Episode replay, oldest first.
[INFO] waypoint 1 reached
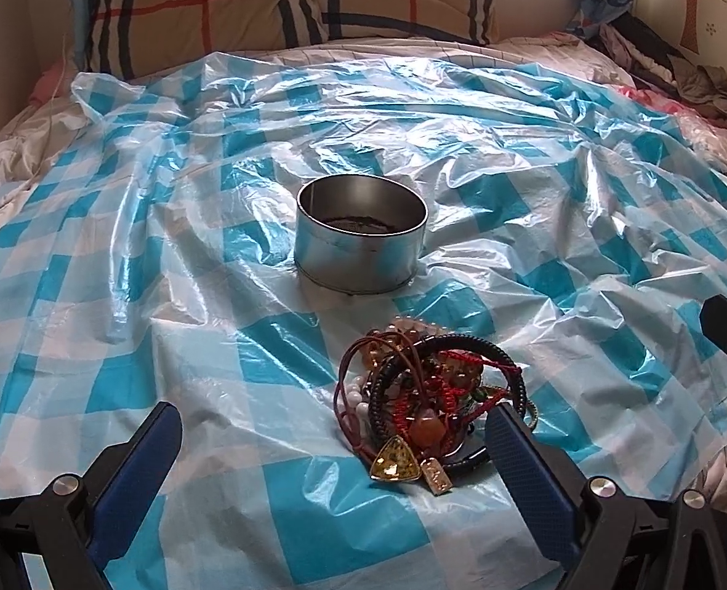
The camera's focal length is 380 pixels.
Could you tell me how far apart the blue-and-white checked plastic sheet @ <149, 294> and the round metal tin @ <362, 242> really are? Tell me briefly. Estimated: 6.3 inches.
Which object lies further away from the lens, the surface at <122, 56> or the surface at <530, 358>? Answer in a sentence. It would be the surface at <122, 56>.
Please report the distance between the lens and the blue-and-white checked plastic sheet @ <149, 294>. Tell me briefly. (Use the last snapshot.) 9.9 inches or so.
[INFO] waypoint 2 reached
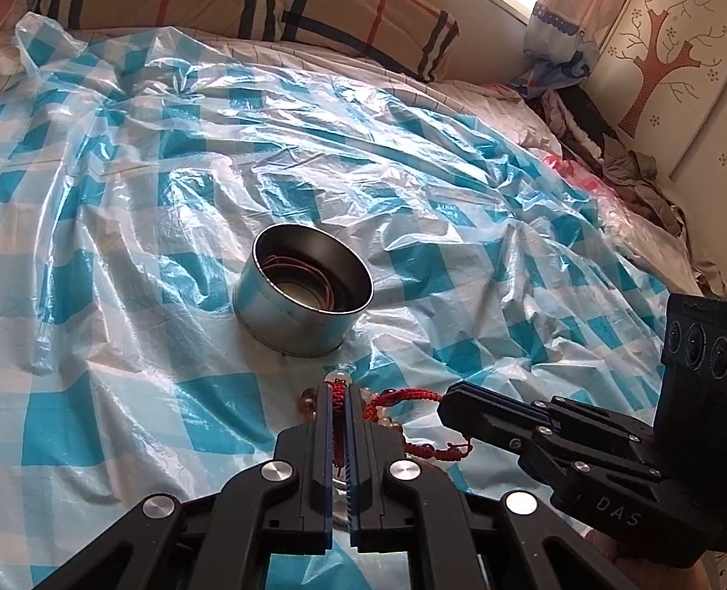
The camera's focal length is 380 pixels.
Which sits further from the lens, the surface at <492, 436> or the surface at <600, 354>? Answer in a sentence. That's the surface at <600, 354>.
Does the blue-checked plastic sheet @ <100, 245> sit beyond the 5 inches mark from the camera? yes
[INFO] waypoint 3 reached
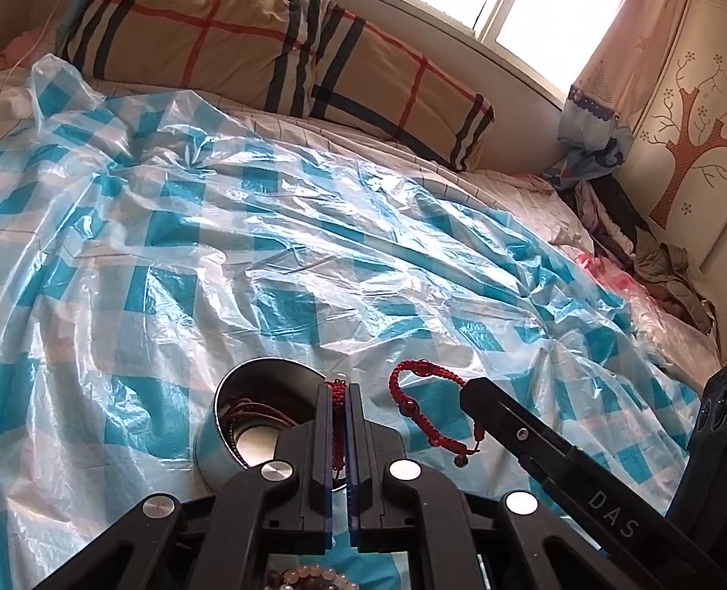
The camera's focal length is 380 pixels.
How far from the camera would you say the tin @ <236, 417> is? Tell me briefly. Depth: 8.8 inches.
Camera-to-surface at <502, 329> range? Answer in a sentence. It's 18.4 inches away.
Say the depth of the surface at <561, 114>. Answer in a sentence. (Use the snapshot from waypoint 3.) It's 46.4 inches away.
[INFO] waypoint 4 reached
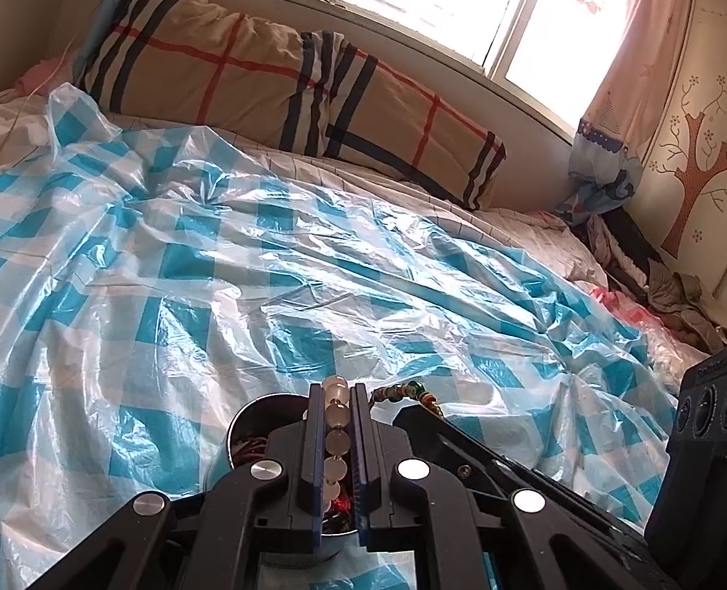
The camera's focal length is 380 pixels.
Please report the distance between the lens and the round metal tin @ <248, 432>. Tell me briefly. Estimated at 8.2 inches.
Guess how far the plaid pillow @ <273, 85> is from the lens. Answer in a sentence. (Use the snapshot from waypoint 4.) It's about 30.4 inches away.
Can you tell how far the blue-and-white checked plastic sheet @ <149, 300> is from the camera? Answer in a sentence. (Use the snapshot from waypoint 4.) It's 11.0 inches away.
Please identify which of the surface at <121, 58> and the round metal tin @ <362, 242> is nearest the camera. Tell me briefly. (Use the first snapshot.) Looks like the round metal tin @ <362, 242>.
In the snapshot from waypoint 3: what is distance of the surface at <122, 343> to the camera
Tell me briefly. Estimated at 8.9 inches.
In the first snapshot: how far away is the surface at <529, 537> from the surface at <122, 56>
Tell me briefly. 44.0 inches or so.
